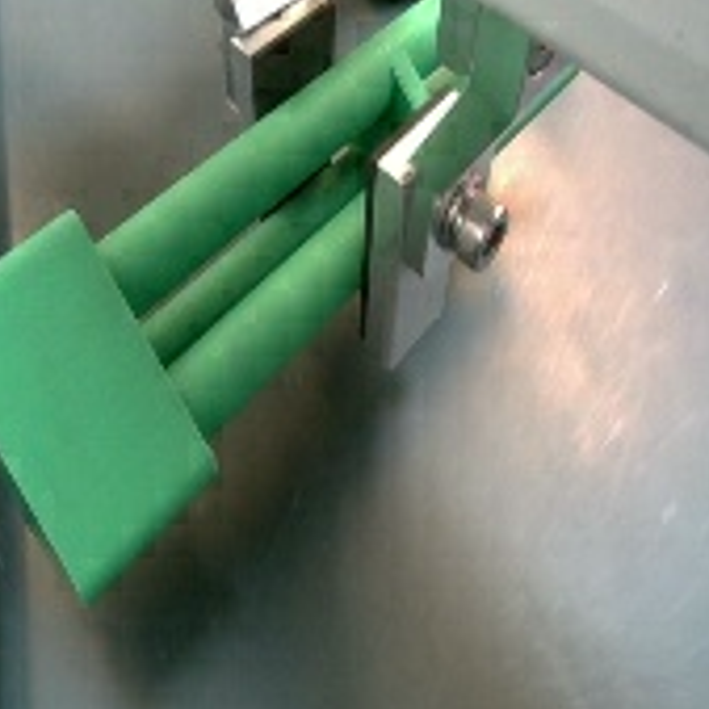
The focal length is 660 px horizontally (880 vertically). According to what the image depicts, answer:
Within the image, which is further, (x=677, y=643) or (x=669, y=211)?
(x=669, y=211)

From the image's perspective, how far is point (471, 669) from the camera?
12.9 cm

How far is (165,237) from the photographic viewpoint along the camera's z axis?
0.12 metres

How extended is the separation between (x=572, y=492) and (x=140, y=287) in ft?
0.33

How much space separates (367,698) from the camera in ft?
0.41

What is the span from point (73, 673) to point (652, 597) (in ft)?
0.39

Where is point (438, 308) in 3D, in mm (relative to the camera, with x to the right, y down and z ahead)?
(18, -8, 146)

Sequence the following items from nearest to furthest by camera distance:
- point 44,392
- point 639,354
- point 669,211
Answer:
point 44,392, point 639,354, point 669,211

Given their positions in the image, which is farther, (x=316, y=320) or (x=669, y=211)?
(x=669, y=211)

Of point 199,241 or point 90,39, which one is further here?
point 90,39

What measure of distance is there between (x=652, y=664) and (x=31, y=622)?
12.6 cm

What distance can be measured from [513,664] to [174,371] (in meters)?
0.08

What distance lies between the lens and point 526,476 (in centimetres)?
15.1

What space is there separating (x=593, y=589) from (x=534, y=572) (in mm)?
12

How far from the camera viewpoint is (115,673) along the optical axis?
4.90 inches

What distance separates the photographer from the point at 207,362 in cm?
11.9

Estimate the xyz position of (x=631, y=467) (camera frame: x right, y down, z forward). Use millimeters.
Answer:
(63, 20, 154)

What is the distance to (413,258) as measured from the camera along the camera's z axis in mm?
128

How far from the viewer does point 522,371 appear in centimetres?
16.5

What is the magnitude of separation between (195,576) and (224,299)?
0.04 meters

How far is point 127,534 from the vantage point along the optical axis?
10.0 centimetres

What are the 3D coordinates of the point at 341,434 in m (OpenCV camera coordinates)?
(-0.003, 0.014, 0.154)

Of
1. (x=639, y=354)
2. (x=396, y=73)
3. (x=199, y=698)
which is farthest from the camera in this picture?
(x=639, y=354)
